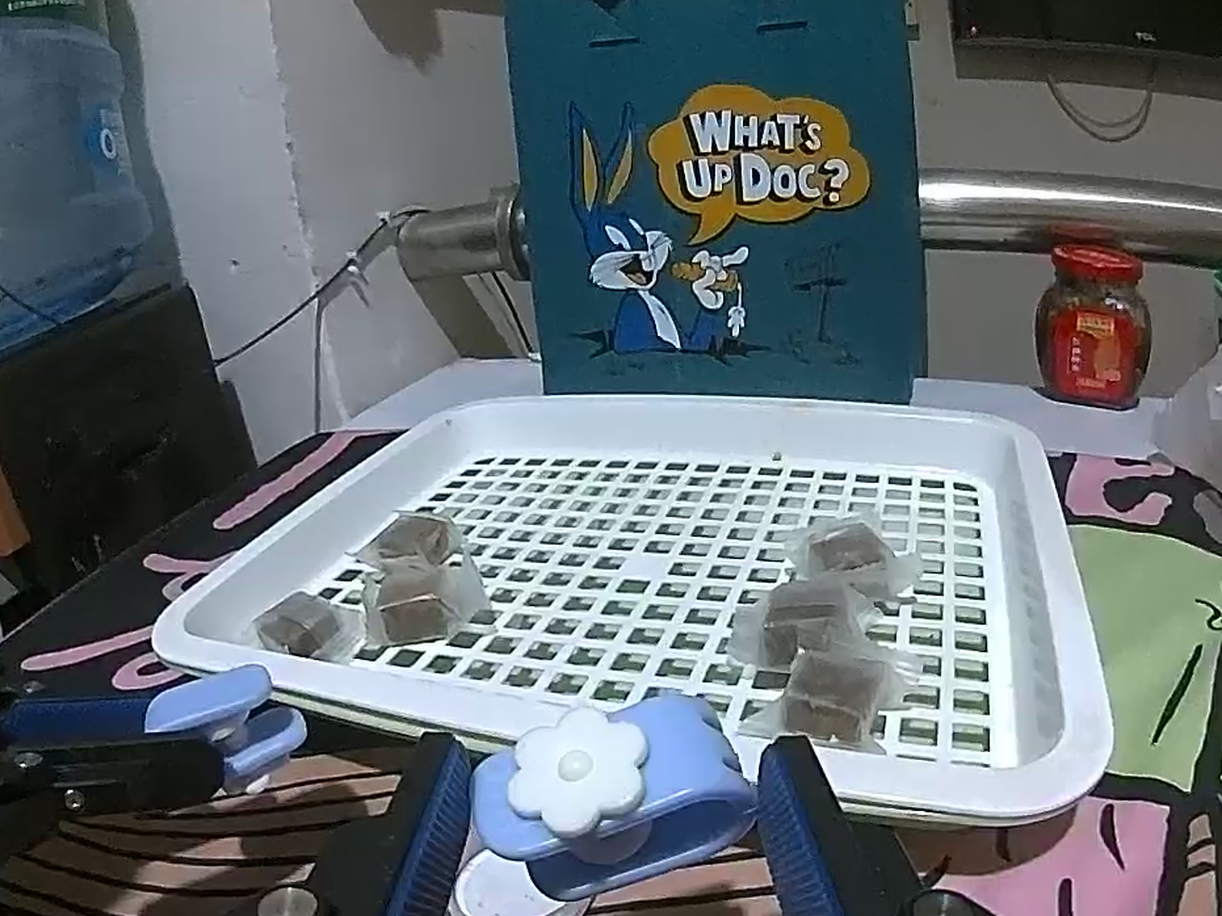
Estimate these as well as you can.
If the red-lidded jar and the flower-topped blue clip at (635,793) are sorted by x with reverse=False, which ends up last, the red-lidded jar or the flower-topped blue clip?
the red-lidded jar
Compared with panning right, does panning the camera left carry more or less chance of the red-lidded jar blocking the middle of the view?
less
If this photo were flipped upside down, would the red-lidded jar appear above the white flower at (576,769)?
no
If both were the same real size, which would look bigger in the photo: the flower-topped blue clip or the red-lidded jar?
the flower-topped blue clip
